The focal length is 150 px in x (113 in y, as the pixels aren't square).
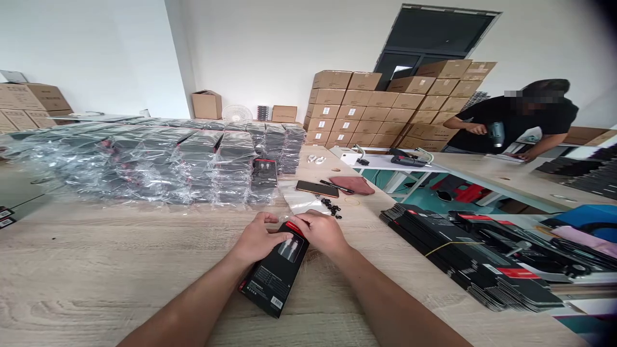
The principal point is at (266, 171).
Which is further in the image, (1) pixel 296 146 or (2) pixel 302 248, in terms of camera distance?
(1) pixel 296 146

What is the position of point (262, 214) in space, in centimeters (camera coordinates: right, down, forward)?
(-0.9, 13.3, 35.6)

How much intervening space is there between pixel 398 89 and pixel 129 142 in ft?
9.743

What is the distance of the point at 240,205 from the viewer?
0.462 metres

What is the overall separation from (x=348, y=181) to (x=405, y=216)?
29.3 cm

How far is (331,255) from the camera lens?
28.2cm

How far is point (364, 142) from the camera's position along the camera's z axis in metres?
2.494

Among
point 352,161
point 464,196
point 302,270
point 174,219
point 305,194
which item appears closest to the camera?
point 302,270

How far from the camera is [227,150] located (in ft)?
1.111

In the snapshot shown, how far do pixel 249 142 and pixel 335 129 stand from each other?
7.511ft

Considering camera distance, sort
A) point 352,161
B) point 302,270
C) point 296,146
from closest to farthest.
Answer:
point 302,270, point 296,146, point 352,161

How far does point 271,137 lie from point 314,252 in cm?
48.2

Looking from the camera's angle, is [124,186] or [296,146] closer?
[124,186]

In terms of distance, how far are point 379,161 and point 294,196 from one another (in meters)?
0.913

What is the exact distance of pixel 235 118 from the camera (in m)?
1.486

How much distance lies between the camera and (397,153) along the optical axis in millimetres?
1097

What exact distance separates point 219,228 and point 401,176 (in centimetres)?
167.0

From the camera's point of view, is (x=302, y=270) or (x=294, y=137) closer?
(x=302, y=270)

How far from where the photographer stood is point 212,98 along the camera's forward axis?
194.4cm

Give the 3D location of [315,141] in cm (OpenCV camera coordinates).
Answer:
(78.5, -61.7, 241.6)

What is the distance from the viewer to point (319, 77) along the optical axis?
1.931m

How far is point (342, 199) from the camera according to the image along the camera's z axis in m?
0.567

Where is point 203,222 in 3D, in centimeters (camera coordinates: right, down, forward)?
(-17.5, 19.0, 43.0)
